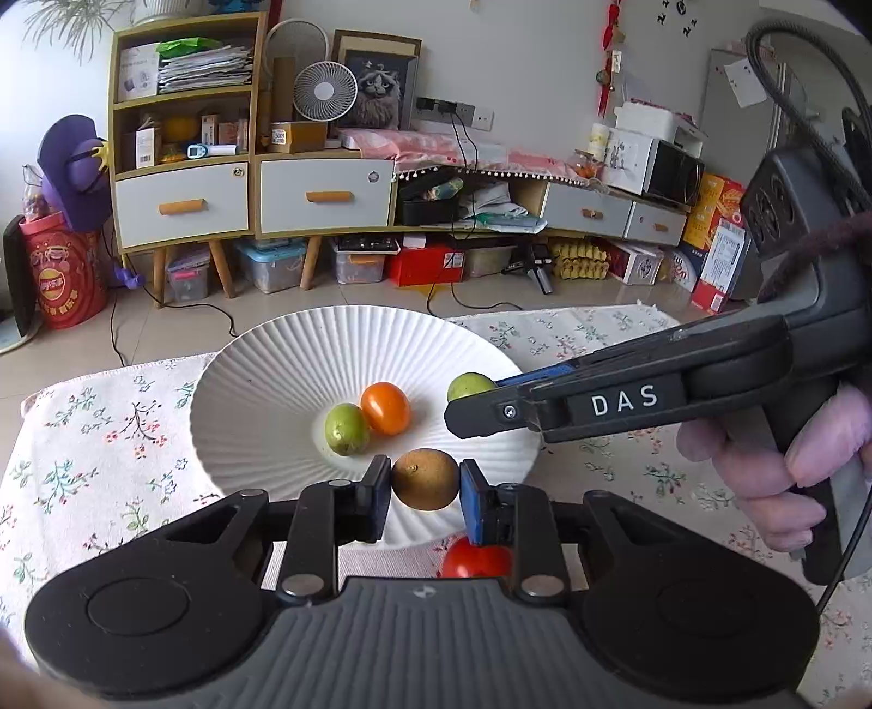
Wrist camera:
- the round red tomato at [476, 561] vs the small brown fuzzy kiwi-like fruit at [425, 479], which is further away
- The round red tomato.
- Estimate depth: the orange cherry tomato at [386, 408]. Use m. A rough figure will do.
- Around 0.24 m.
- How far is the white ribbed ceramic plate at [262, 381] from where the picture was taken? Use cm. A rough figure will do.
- Around 25 cm.
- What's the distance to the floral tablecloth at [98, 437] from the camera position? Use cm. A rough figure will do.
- Around 22 cm.
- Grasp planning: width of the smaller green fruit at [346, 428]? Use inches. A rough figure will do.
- Around 1 in.
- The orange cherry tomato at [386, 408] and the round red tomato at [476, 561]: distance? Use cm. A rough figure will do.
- Around 11 cm.
